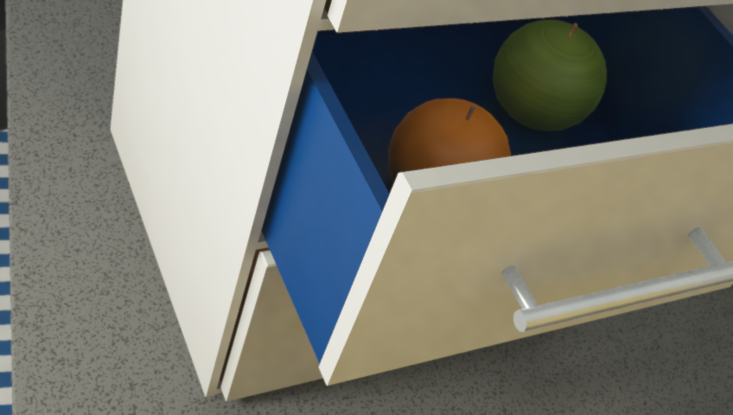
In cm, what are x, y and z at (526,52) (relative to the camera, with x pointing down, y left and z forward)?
(-10.5, -10.9, 67.6)

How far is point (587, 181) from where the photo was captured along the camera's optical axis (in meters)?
0.477

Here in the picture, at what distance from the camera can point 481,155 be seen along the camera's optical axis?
1.937 feet

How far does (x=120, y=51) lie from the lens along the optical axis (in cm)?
78.8

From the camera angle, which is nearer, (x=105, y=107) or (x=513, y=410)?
(x=513, y=410)

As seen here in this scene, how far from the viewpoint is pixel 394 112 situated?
0.694 meters

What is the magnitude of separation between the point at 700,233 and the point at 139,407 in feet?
1.282

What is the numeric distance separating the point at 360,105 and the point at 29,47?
14.66 inches

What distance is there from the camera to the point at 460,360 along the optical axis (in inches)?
31.20

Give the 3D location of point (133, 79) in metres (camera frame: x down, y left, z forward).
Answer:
(-0.098, 0.178, 0.765)

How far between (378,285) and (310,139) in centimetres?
8.9

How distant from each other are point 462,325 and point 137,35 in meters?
0.349

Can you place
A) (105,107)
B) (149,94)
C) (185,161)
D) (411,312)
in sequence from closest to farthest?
(411,312), (185,161), (149,94), (105,107)

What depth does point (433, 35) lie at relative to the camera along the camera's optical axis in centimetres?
76.5

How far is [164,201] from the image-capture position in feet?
2.414

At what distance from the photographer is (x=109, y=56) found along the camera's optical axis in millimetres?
918

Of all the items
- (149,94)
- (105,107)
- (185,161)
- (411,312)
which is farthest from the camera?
(105,107)

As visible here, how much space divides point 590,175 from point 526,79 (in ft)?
0.697

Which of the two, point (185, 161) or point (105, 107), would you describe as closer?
point (185, 161)

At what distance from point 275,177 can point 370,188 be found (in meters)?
0.102

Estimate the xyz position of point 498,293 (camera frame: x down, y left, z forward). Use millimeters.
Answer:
(46, -70, 532)

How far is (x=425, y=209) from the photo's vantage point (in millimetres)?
438

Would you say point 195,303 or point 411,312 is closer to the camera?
point 411,312
